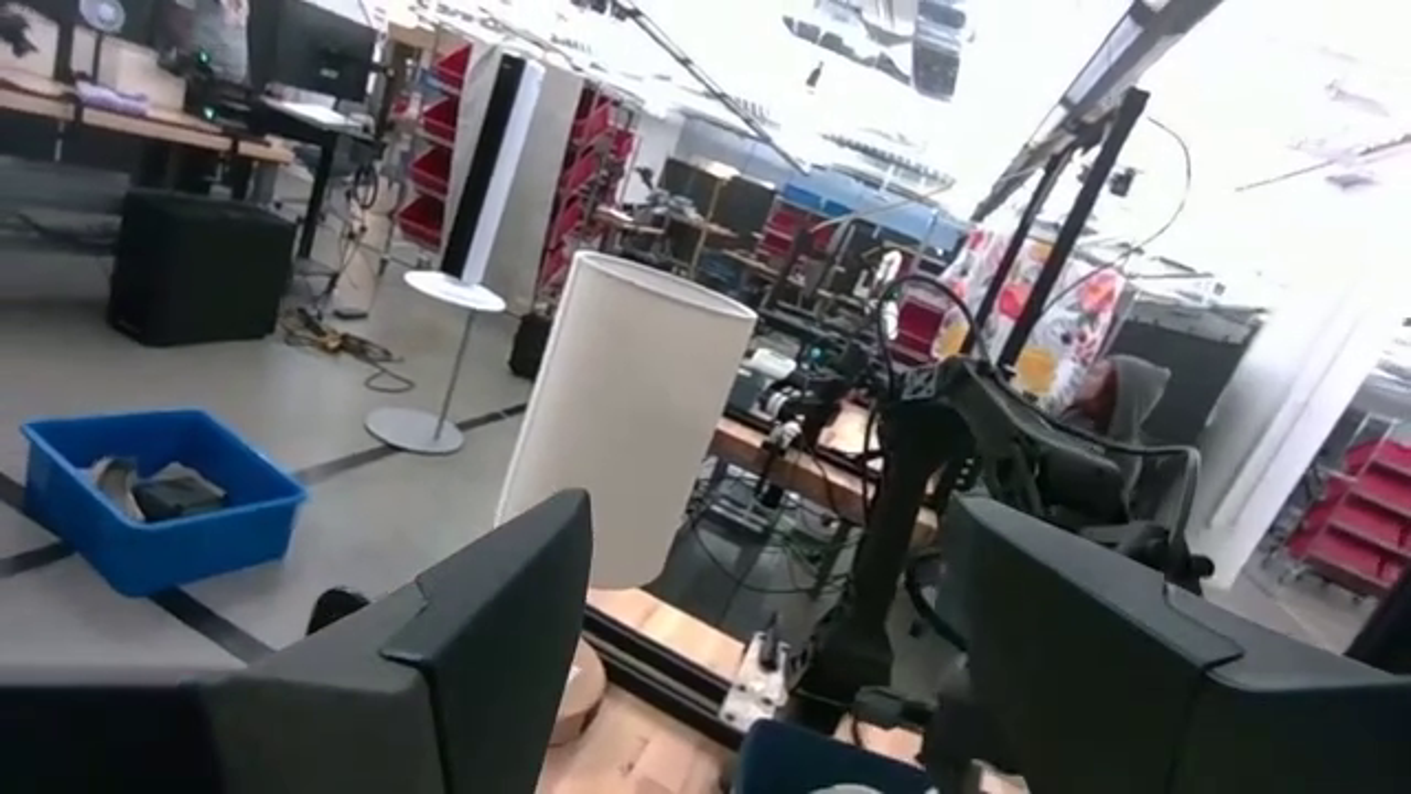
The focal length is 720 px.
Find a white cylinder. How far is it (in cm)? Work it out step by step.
Position in the image: (649, 338)
Edge pixels: (532, 397), (704, 454)
Size in the image = sqrt((704 - 532)**2 + (454 - 397)**2) = 181 px
Physical size ~ 14.3 cm
Distance = focal length * physical size / size in the image = 720 * 14.3 / 181 = 56.9 cm
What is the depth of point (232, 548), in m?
1.846
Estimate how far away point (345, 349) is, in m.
3.607
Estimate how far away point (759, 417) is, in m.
1.963
